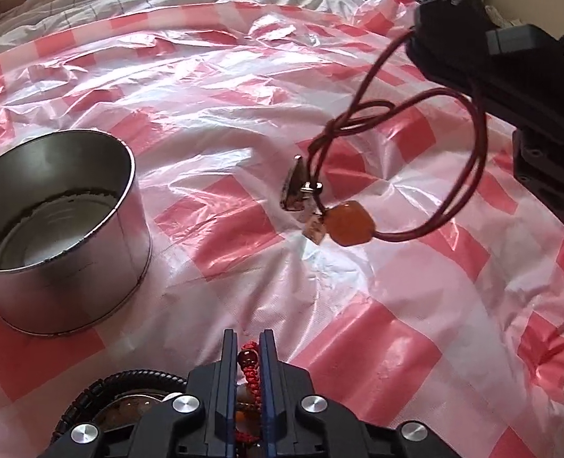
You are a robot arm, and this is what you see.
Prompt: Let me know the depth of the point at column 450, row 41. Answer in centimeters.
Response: Approximately 5.7 cm

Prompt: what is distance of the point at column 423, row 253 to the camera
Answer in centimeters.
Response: Approximately 17.8 cm

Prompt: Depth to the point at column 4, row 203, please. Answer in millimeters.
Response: Approximately 133 mm

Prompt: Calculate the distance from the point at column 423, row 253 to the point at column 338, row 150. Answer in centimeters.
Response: Approximately 10.4 cm

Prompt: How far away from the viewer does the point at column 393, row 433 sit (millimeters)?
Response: Approximately 69 mm

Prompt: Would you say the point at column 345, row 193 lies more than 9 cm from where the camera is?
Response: Yes

